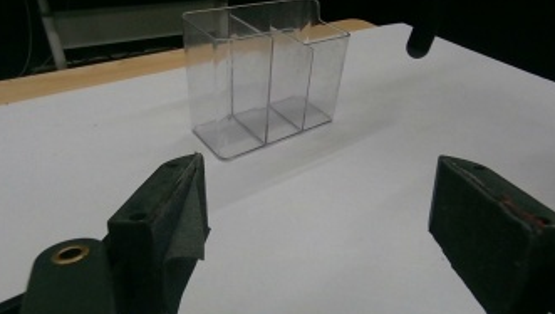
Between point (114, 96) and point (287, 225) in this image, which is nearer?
point (287, 225)

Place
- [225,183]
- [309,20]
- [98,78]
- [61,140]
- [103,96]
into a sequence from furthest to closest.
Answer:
[98,78], [103,96], [309,20], [61,140], [225,183]

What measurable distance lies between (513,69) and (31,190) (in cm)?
58.9

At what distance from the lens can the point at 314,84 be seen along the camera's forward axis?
1.026 feet

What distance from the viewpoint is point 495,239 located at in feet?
0.219

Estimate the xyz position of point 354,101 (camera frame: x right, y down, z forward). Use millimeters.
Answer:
(85, -61, 401)

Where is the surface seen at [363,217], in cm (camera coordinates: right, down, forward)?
(6.2, 4.4, 26.1)

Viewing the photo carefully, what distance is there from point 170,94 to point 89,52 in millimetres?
1498

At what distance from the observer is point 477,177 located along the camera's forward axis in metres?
0.076

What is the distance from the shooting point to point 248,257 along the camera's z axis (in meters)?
0.226

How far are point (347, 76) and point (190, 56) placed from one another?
9.14 inches

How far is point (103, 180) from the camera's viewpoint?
0.884 ft

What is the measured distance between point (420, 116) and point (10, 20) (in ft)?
4.977

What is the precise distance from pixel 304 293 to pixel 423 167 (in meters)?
0.171

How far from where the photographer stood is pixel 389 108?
39.7 cm

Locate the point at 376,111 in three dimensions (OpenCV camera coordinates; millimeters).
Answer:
(105, -48, 387)

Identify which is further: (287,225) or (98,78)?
(98,78)

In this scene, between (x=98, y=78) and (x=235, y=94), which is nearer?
(x=235, y=94)

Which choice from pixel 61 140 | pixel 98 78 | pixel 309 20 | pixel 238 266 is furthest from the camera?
pixel 98 78

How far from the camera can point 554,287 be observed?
0.060m

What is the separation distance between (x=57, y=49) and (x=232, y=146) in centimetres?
145.4

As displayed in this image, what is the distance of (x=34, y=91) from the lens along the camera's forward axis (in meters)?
0.398

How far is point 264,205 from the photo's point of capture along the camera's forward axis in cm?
26.2
